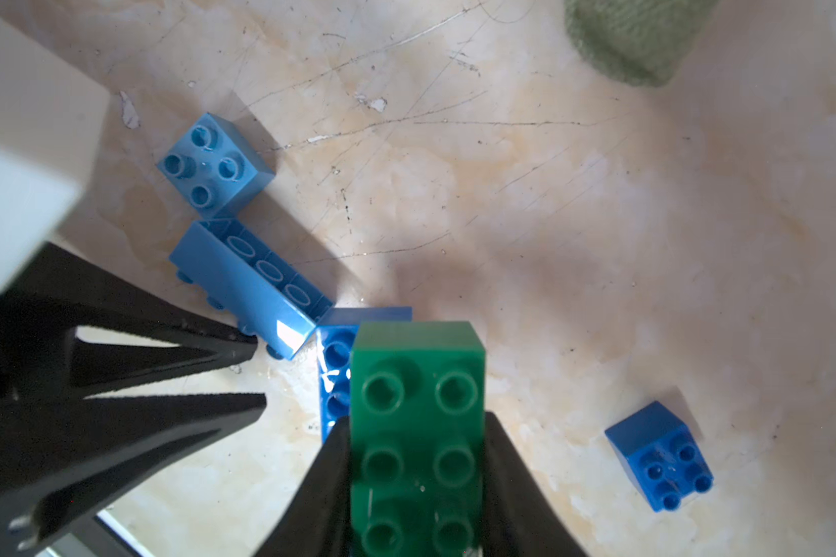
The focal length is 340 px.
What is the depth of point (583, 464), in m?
0.18
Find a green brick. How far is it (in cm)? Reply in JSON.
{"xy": [417, 369], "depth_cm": 8.2}
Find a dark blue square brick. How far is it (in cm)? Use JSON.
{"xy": [658, 453], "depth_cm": 16.0}
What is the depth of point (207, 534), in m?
0.19
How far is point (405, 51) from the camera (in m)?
0.16
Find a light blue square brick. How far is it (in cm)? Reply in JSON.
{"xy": [213, 166], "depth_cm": 14.8}
